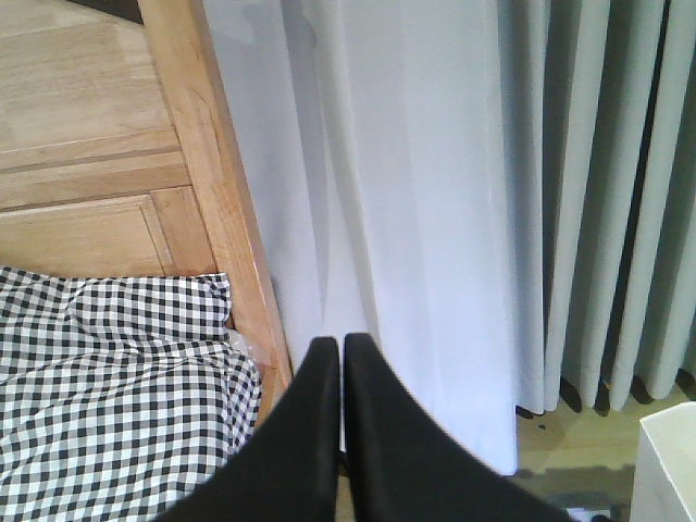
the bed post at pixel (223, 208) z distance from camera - 777 mm
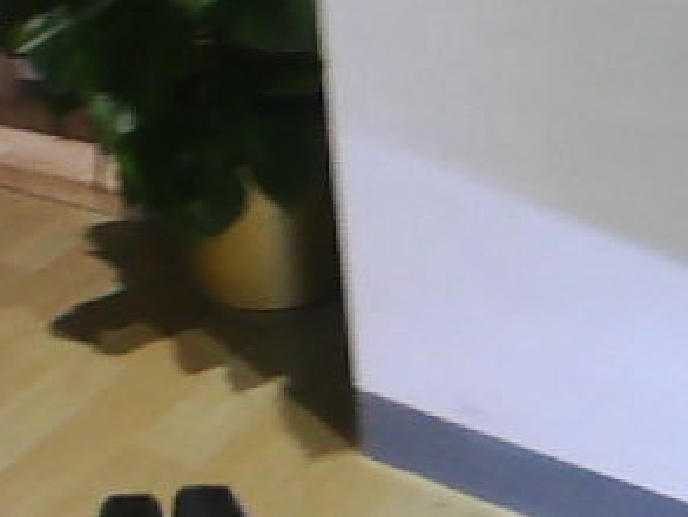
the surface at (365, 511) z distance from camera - 1524 mm
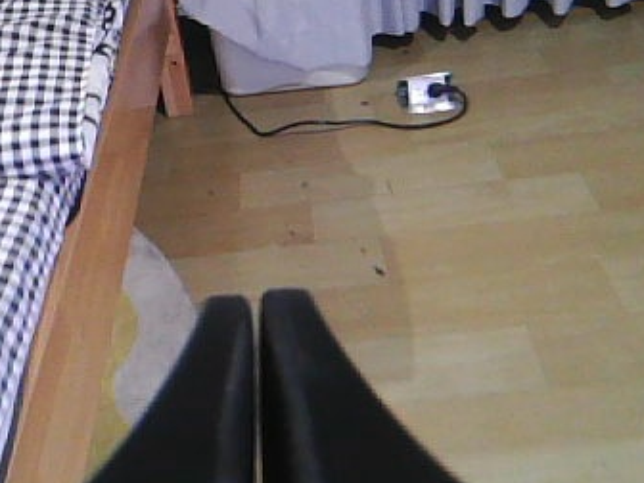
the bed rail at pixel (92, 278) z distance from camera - 1109 mm
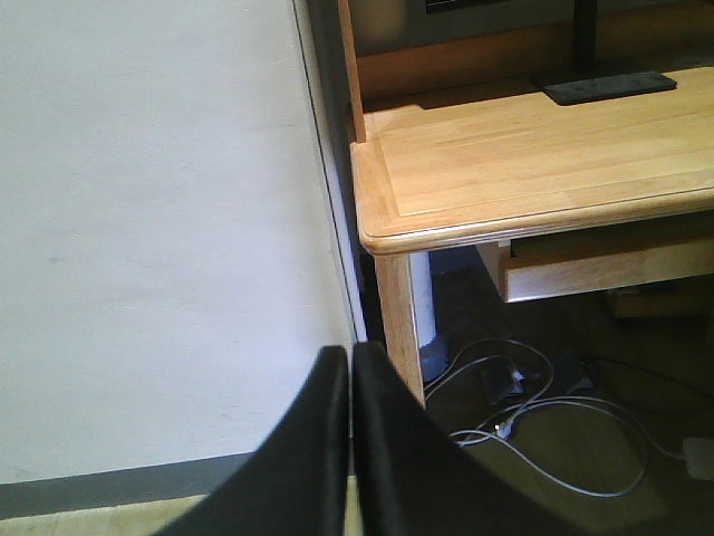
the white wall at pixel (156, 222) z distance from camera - 866 mm
